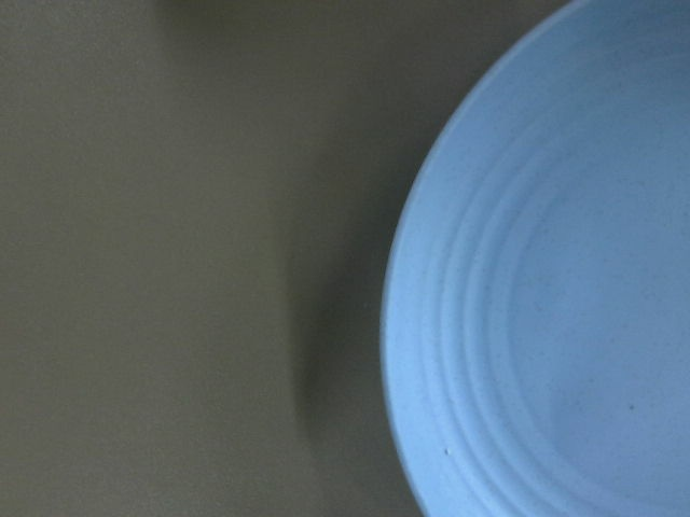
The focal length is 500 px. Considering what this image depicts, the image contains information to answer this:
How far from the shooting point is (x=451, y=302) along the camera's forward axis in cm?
16.6

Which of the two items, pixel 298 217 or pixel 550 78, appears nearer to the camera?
pixel 550 78

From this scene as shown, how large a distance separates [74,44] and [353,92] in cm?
9.9

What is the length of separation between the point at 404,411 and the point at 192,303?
0.083 meters

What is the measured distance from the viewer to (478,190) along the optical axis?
0.528ft

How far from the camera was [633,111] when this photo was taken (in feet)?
0.546

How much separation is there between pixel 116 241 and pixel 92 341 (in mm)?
37

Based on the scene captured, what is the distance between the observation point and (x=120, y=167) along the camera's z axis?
0.177 m

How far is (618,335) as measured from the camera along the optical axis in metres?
0.172

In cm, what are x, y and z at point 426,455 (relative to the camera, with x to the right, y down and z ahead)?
(2.5, 6.0, 15.5)

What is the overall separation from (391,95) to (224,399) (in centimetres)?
12.2

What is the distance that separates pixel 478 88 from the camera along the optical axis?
5.55 inches

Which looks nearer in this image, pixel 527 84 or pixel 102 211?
pixel 527 84

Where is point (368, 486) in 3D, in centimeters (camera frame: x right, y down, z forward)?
(0.8, 8.1, 18.0)

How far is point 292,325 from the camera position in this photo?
178 millimetres

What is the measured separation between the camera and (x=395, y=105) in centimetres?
17.3

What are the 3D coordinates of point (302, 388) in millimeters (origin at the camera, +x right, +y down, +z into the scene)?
(-15, 45, 179)

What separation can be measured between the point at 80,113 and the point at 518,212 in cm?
15.6

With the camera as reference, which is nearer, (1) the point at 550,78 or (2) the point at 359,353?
(1) the point at 550,78

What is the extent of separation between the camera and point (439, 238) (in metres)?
0.158

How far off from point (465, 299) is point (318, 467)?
8.0 centimetres
